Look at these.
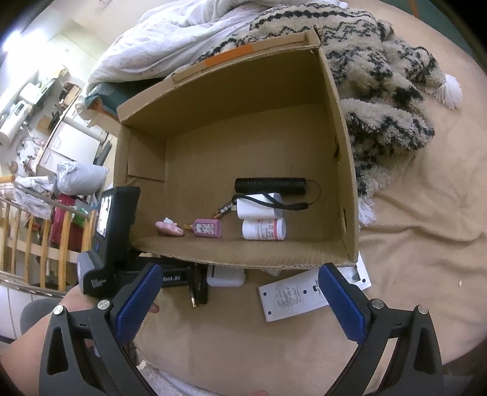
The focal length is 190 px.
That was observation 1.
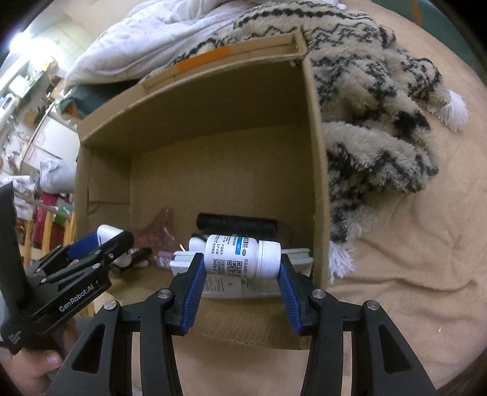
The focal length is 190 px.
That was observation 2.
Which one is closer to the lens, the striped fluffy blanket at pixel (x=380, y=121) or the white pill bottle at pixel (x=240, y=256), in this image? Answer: the white pill bottle
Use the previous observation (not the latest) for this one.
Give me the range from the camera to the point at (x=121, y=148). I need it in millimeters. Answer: 227 mm
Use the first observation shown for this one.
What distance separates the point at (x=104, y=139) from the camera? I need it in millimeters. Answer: 2061 mm
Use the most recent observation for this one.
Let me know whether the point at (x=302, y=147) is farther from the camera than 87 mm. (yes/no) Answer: yes
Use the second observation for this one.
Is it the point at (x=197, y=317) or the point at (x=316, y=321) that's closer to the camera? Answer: the point at (x=316, y=321)
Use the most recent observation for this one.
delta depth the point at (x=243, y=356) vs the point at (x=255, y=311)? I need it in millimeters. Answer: 29 mm
